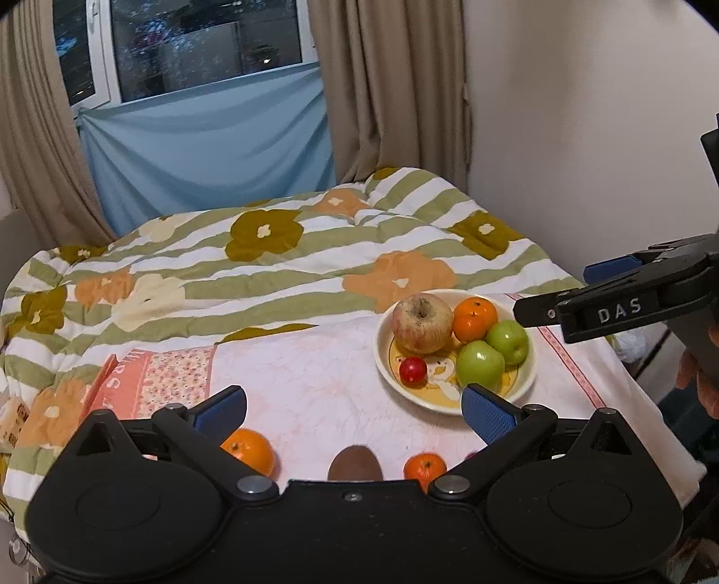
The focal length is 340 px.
Of the big yellowish apple near (423, 321) and the flowered striped quilt near (270, 252), the one with the larger depth is the flowered striped quilt.
Taking depth into account, the point at (411, 159) and the cream plate near (526, 382) are 1240 mm apart.
With the brown kiwi near (355, 463) set to zero depth, the point at (632, 359) sits at 417 mm.
The segment joining the brown kiwi near (355, 463) and the small red fruit near (412, 371) has a length of 123 mm.
The pink towel near (292, 382) is at a depth of 390 mm.
